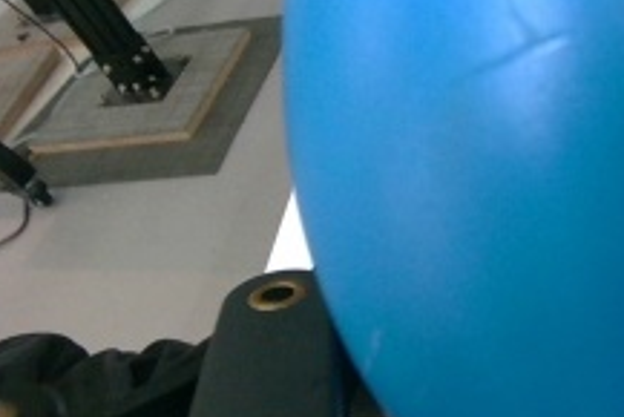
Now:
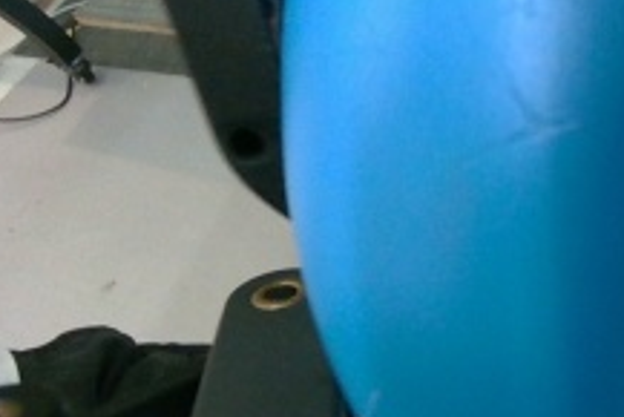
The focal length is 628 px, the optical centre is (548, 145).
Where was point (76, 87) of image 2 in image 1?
[33, 212]
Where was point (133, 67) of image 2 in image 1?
[92, 182]
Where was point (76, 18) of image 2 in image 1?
[30, 148]
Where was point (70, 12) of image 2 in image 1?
[24, 144]
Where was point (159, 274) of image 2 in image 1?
hidden
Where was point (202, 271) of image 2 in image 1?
hidden
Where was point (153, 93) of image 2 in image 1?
[116, 202]
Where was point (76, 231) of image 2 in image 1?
hidden
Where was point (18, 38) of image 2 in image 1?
out of view
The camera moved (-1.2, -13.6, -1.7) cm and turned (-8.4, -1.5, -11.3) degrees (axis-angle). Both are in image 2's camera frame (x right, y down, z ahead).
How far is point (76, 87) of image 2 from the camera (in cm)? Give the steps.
Same point in image 1: (33, 212)
Lens distortion: small
Corrected for the turn = (33, 212) rotated by (8.4, 1.5, 11.3) degrees = (62, 21)
Shift in y = 21 - 87 = -66 px
Pixels from centre = 21 - 145 = -124 px
Depth = (focal length · move down - pixels from centre · move ahead) / shift = (628 · (-13.6) - (-124) · (-1.7)) / (-66) = (-8540.8 - 210.8) / (-66) = -8751.6 / (-66) = 132.6 cm
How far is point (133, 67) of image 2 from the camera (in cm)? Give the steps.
Same point in image 1: (92, 182)
Lens distortion: small
Corrected for the turn = (92, 182) rotated by (8.4, 1.5, 11.3) degrees = (122, 2)
Shift in y = 2 - 67 = -65 px
Pixels from centre = 2 - 145 = -143 px
Depth = (focal length · move down - pixels from centre · move ahead) / shift = (628 · (-13.6) - (-143) · (-1.7)) / (-65) = (-8540.8 - 243.1) / (-65) = -8783.9 / (-65) = 135.1 cm
